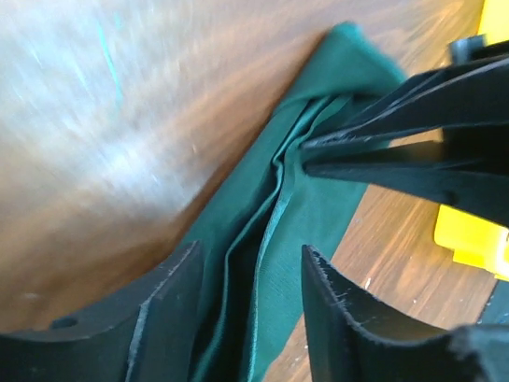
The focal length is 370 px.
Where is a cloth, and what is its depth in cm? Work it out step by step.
Pixel: (270, 209)
Edges: (191, 372), (367, 42)
Span in pixels = √((367 - 191)² + (372 - 42)²) = 374 px
Physical span ≈ 20.4 cm
Distance from the camera = focal length × physical span / span in pixels = 370 × 20.4 / 374 = 20.2 cm
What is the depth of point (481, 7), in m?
0.375
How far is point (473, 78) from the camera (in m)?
0.127
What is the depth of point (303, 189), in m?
0.201
